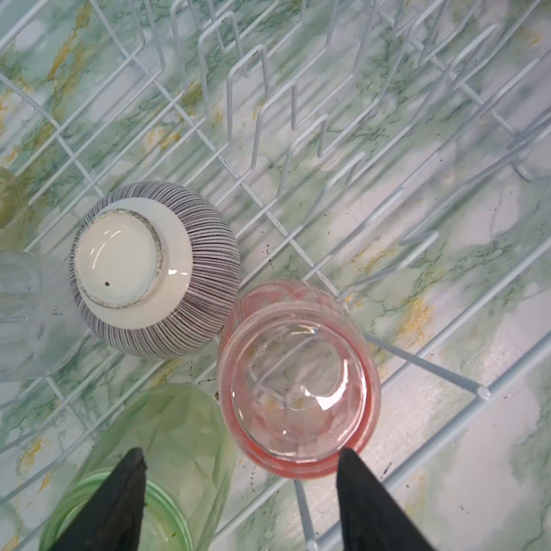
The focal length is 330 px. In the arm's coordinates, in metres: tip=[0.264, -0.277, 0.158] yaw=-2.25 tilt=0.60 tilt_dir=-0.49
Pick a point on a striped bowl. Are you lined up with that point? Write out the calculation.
Striped bowl: at (153, 258)
Going straight down, the gripper lands at: (246, 426)
Offset right in the image ≈ -0.051 m
Offset up in the image ≈ 0.069 m
Image right, in the arm's axes = (cos(yaw), sin(yaw)) = (cos(-2.25), sin(-2.25)) = (-0.628, -0.778)
Image up, in the arm's axes = (-sin(yaw), cos(yaw)) = (0.778, -0.628)
Move = offset right * image right + offset up * image up = -0.051 * (-0.628, -0.778) + 0.069 * (0.778, -0.628) = (0.086, -0.004) m
Target = tip + move = (0.264, -0.277) + (0.086, -0.004) = (0.350, -0.281) m
Distance to move = sqrt(0.086^2 + (-0.004)^2) = 0.086 m
Lined up (within 0.02 m)? 0.086 >= 0.02, so no
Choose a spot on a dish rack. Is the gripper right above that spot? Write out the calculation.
Dish rack: at (232, 63)
Going straight down, the gripper lands at: (246, 426)
Offset right in the image ≈ -0.019 m
Offset up in the image ≈ 0.230 m
Image right, in the arm's axes = (cos(yaw), sin(yaw)) = (cos(-2.25), sin(-2.25)) = (-0.628, -0.778)
Image up, in the arm's axes = (-sin(yaw), cos(yaw)) = (0.778, -0.628)
Move = offset right * image right + offset up * image up = -0.019 * (-0.628, -0.778) + 0.230 * (0.778, -0.628) = (0.191, -0.130) m
Target = tip + move = (0.264, -0.277) + (0.191, -0.130) = (0.455, -0.407) m
Distance to move = sqrt(0.191^2 + (-0.130)^2) = 0.231 m
Lined up (within 0.02 m)? 0.231 >= 0.02, so no
